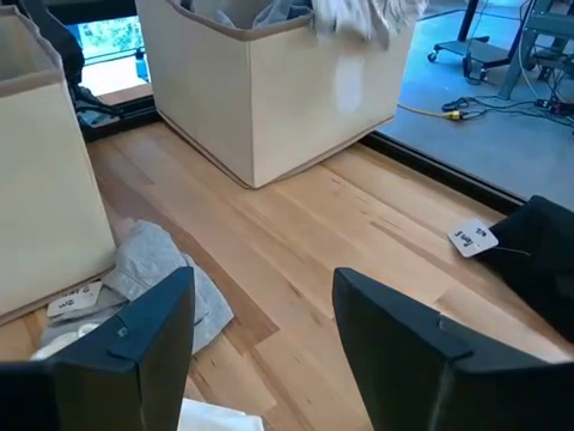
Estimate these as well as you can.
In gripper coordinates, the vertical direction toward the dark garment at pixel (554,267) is down.
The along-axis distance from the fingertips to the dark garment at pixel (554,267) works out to 21 cm.
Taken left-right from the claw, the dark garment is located 28 cm to the right.
